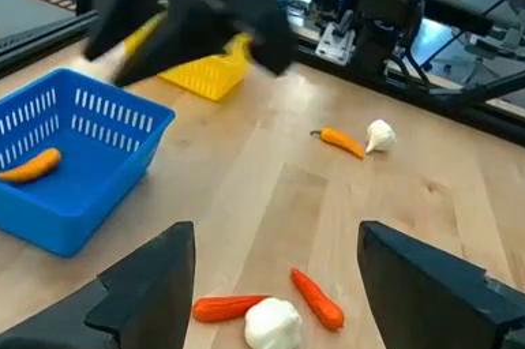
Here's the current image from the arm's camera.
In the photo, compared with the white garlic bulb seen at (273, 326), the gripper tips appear higher.
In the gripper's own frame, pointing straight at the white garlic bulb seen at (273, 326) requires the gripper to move down.
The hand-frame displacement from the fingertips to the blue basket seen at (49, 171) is 16.3 cm to the left, 6.6 cm down and 24.0 cm forward.
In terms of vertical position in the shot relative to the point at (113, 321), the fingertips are further up.
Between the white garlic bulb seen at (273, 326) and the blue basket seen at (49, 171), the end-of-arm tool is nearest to the white garlic bulb.
